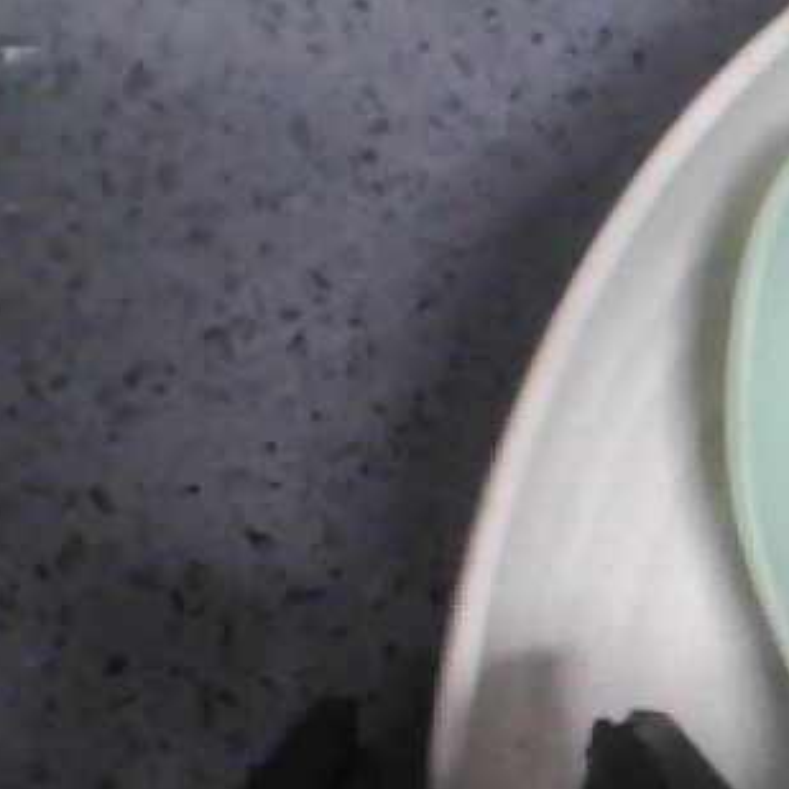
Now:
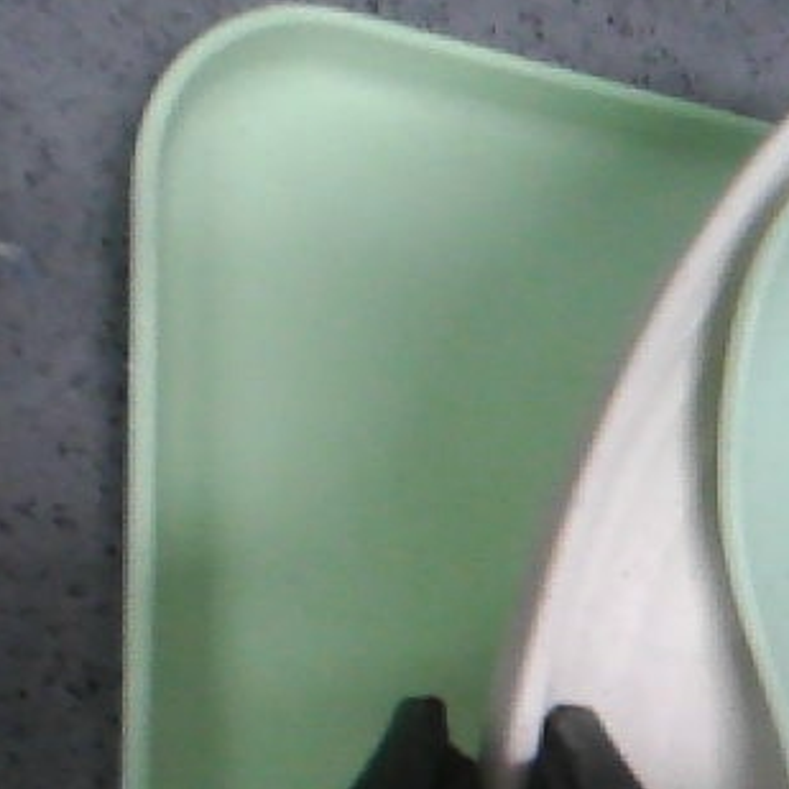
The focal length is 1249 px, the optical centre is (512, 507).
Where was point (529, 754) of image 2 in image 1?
on the gripper
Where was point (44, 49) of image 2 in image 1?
out of view
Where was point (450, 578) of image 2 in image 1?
out of view
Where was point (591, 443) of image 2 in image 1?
moved
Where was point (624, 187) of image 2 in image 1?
out of view
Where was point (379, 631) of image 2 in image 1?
out of view
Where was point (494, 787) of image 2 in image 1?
on the gripper
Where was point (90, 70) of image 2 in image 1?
out of view
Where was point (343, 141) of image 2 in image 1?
out of view
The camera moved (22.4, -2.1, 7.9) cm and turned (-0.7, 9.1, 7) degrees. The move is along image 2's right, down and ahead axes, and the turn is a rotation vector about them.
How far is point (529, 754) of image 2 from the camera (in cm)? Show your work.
In image 1: it moves with the camera, so can't triangulate
Estimated depth ≈ 11.3 cm
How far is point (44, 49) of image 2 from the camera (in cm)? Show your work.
In image 1: out of view, so can't triangulate
Estimated depth ≈ 19.2 cm
